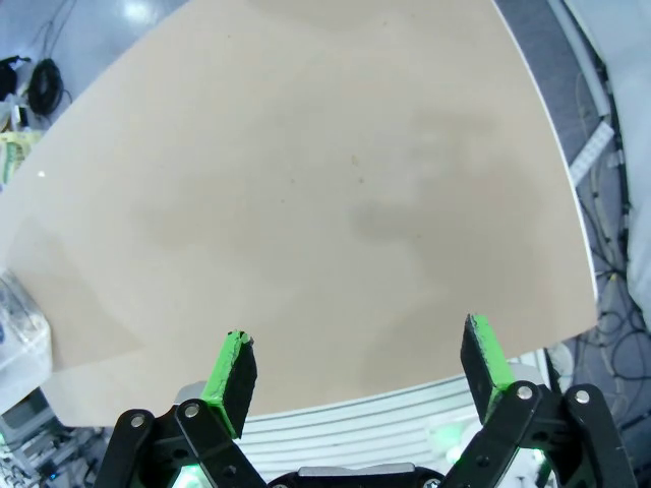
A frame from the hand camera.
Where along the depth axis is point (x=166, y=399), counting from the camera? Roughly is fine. It's roughly 0.52 metres from the lens.
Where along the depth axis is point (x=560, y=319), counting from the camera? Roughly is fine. It's roughly 0.39 metres from the lens.
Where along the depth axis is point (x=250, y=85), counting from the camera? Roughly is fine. It's roughly 0.43 metres from the lens.
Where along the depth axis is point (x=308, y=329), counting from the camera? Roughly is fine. It's roughly 0.46 metres from the lens.
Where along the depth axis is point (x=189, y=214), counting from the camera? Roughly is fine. It's roughly 0.47 metres from the lens.
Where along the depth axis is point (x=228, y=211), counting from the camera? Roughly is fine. It's roughly 0.46 metres from the lens.
